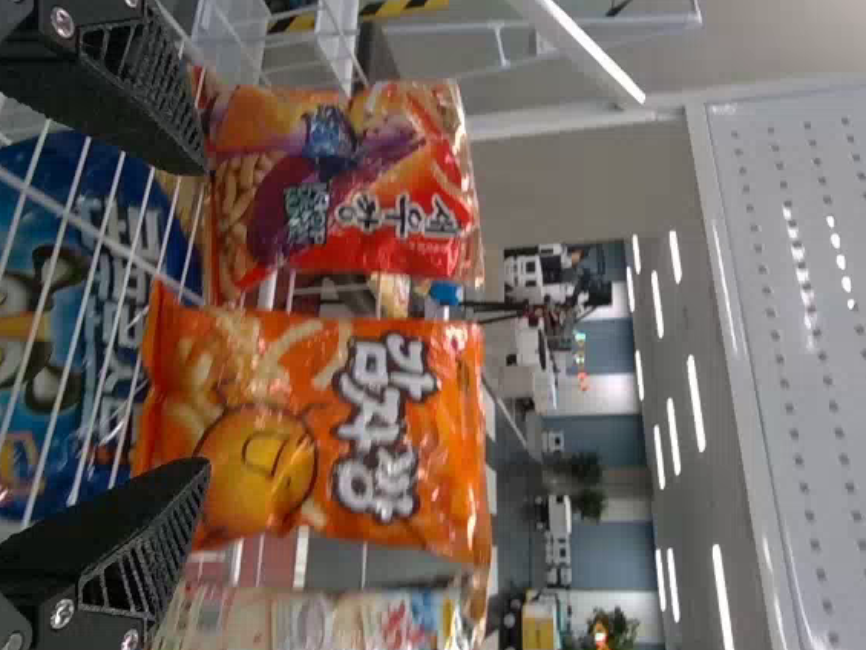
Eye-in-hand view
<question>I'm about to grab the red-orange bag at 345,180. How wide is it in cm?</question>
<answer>Measured across, the red-orange bag at 345,180 comes to 13.3 centimetres.</answer>
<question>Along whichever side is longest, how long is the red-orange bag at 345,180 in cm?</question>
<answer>In real life, the red-orange bag at 345,180 is about 18.7 centimetres long.</answer>
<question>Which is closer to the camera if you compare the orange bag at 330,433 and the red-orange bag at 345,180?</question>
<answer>In this photo, of the orange bag at 330,433 and the red-orange bag at 345,180, the one closer to the camera is the orange bag.</answer>
